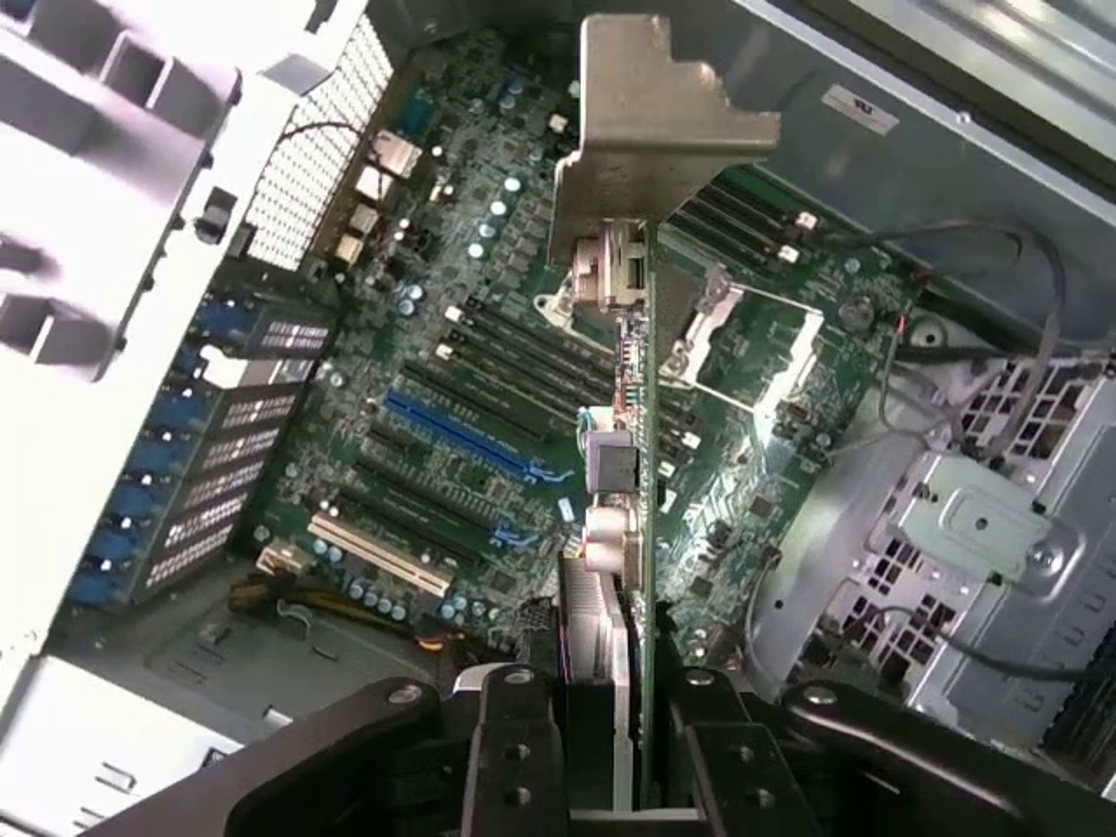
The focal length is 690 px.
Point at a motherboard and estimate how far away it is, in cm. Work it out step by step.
Position in the image: (424, 480)
Opposite edges: (341, 272), (801, 505)
Apparent size = sqrt((801 - 341)^2 + (505 - 272)^2) = 516 px
True size ≈ 29.5 cm
Depth = focal length * true size / apparent size = 690 * 29.5 / 516 = 39.4 cm
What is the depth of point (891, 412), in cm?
40.8
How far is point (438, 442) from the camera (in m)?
0.392
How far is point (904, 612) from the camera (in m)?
0.372
